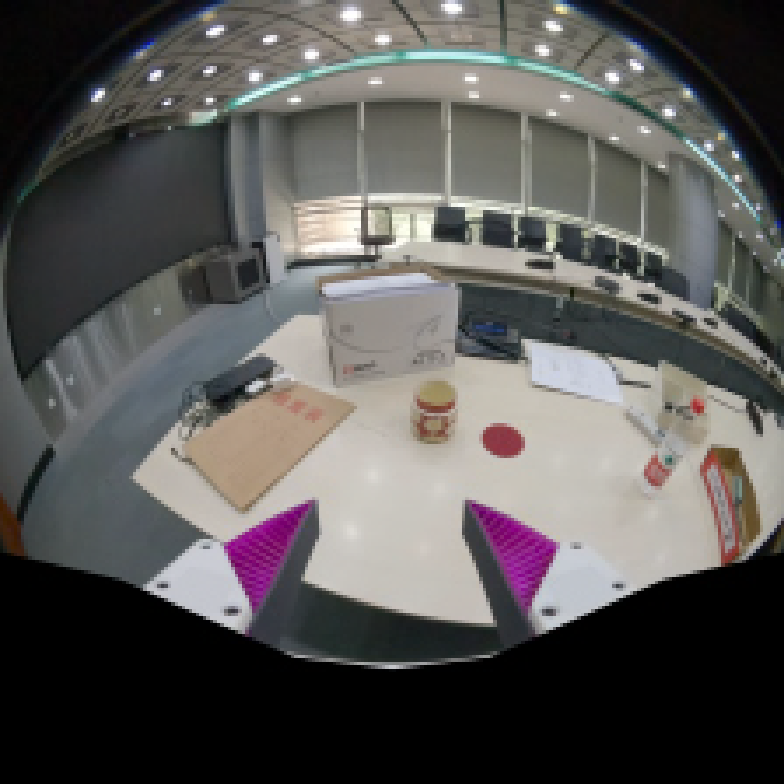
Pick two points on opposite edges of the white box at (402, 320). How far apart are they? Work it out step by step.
Actual size ≈ 31.9 cm
Endpoints: (323, 333), (458, 311)
Size in pixels = √((458 - 323)² + (333 - 311)²) = 137 px
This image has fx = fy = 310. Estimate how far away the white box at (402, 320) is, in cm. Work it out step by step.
Depth = focal length × actual size / size in pixels = 310 × 31.9 / 137 = 72.2 cm
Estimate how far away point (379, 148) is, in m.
3.838
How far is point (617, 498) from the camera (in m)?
0.440
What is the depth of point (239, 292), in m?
3.386
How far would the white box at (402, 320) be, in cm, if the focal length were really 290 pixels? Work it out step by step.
Depth = focal length × actual size / size in pixels = 290 × 31.9 / 137 = 67.5 cm
